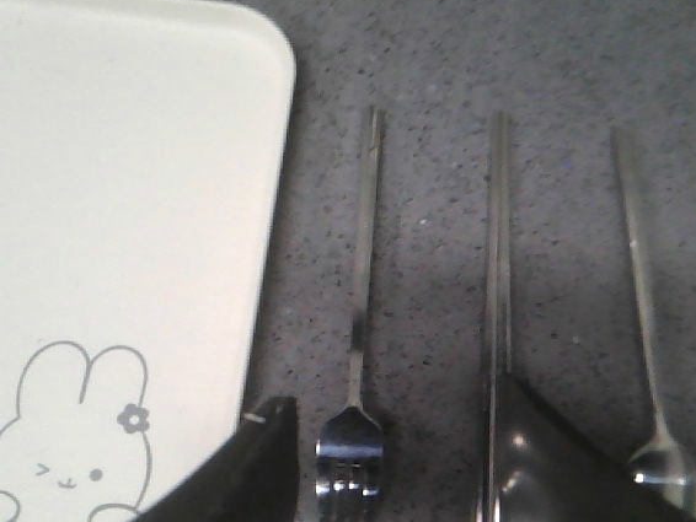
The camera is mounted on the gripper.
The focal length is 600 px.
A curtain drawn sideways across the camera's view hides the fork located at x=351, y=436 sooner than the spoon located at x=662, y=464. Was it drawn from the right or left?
left
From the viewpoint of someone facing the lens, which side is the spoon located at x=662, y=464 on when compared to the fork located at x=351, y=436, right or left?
left
